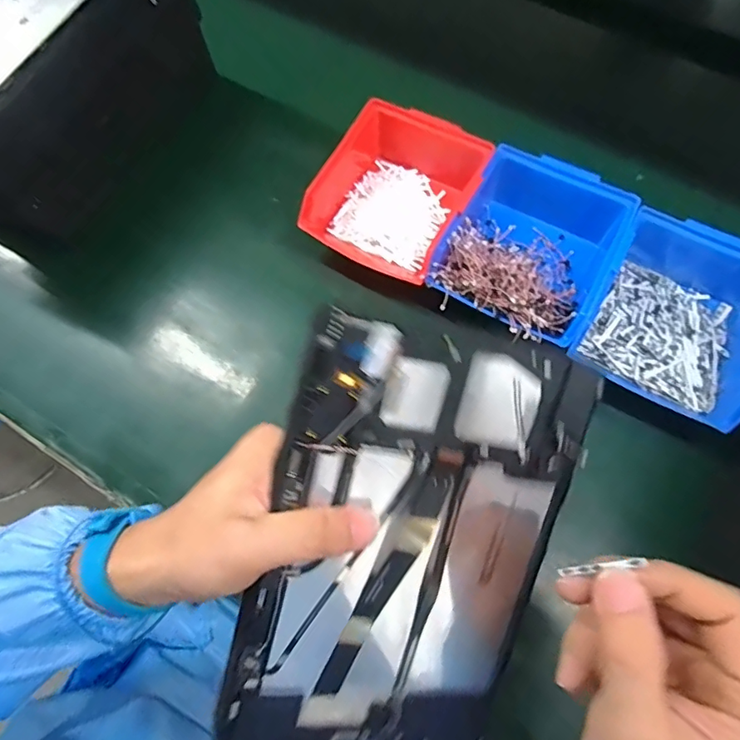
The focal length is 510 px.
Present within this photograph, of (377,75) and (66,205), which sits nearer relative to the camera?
(66,205)

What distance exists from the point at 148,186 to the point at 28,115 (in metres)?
0.136

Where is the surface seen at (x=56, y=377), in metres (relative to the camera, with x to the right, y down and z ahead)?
(-0.262, 0.005, 0.425)

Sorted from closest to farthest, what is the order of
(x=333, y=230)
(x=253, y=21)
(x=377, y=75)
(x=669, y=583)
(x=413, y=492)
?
(x=669, y=583), (x=413, y=492), (x=333, y=230), (x=253, y=21), (x=377, y=75)

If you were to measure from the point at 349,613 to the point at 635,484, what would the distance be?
270 mm

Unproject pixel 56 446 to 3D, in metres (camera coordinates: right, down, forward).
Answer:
(-0.246, 0.059, 0.402)

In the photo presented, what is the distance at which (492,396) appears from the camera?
0.252m

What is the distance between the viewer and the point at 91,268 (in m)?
0.458

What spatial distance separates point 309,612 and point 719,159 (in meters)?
1.071

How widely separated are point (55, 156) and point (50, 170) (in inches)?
0.44

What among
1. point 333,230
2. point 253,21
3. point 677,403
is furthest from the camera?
point 253,21

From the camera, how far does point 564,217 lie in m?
0.438

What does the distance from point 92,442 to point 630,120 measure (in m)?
1.056

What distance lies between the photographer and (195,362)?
0.426 meters

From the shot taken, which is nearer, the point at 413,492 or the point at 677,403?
the point at 413,492

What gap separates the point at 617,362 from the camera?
403 millimetres

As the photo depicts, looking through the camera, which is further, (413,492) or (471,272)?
(471,272)

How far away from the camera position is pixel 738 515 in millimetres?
340

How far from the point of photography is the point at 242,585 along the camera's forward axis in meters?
0.236

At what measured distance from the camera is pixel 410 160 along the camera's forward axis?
481 millimetres

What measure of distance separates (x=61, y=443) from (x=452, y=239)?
13.64 inches

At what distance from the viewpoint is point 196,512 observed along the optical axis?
24.6 cm

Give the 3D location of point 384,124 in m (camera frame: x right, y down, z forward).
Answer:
(0.014, -0.233, 0.474)
